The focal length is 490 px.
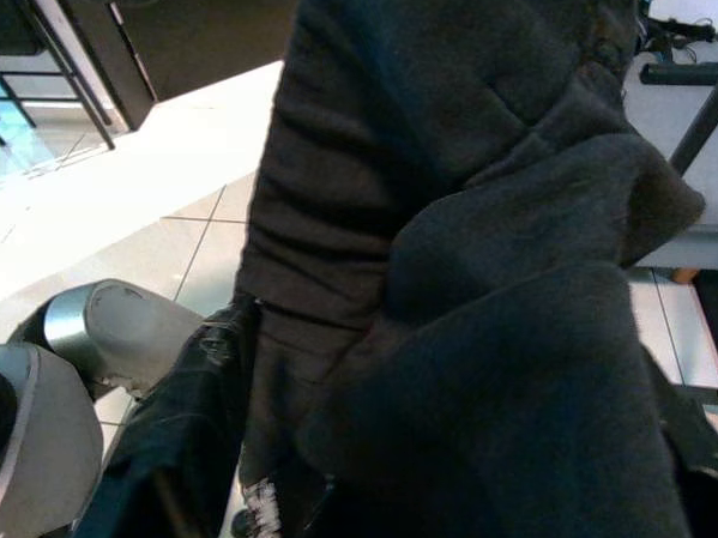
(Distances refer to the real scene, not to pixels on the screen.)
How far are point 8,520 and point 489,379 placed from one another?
27.0 centimetres

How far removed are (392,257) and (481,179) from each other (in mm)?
25

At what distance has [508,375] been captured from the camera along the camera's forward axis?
65 mm

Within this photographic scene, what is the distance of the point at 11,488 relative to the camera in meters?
0.23

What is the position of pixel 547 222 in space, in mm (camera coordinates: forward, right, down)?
(77, 31, -8)

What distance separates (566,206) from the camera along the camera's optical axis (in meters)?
0.07

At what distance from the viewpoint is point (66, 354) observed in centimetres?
33.1

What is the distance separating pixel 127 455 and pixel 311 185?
0.255ft

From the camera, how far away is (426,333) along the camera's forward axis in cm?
7.8

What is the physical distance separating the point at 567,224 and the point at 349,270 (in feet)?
0.22

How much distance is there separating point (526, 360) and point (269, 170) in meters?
0.09

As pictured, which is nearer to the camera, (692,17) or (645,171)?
(645,171)

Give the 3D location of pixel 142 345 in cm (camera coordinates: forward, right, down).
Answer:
(36.1, -16.2, 5.7)

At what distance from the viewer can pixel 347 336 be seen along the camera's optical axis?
12.9cm

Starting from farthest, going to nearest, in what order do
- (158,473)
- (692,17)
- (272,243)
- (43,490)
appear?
(692,17) → (43,490) → (272,243) → (158,473)

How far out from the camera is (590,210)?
0.07 meters

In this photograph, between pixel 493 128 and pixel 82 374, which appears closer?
pixel 493 128

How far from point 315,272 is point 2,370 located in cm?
24.9

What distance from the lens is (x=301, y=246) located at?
0.406 feet

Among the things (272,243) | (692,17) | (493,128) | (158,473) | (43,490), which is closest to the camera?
(158,473)

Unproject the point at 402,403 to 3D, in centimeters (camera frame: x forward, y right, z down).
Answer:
(8.0, 0.7, 2.2)

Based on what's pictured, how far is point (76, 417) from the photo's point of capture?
0.29m

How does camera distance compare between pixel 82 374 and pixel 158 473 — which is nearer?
pixel 158 473
